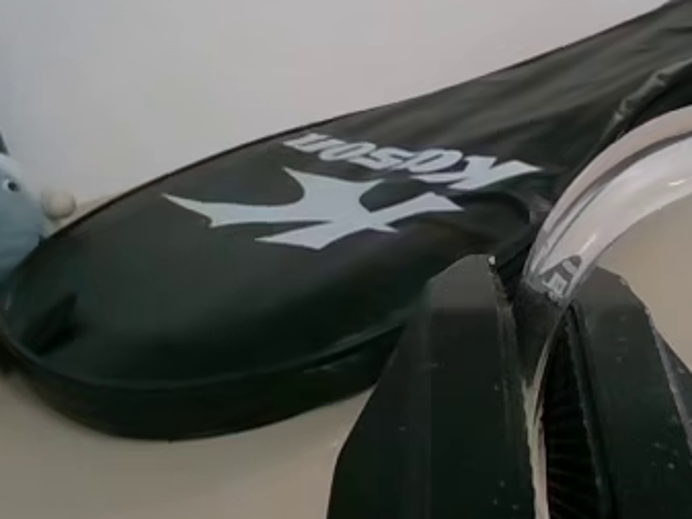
From the lens, the spot at pixel x=118, y=304 is about 12.5 inches away.
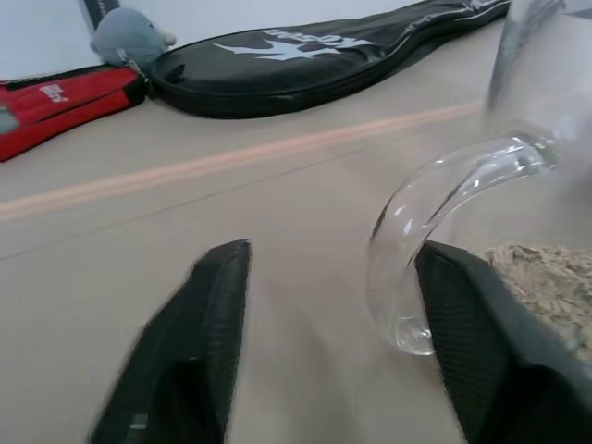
From the lens, the spot at pixel x=57, y=203 is about 9.0 inches away.
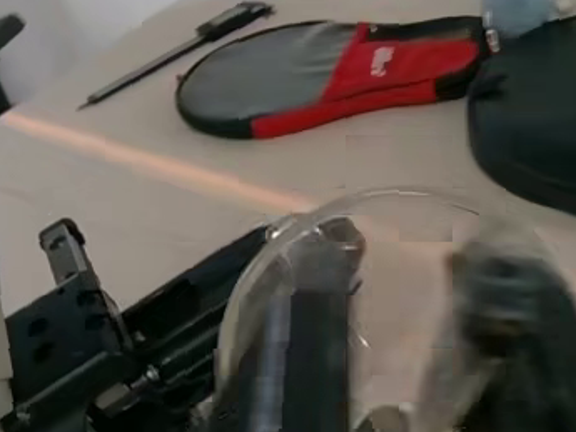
From the lens, the spot at pixel x=231, y=114 is about 21.0 inches away.
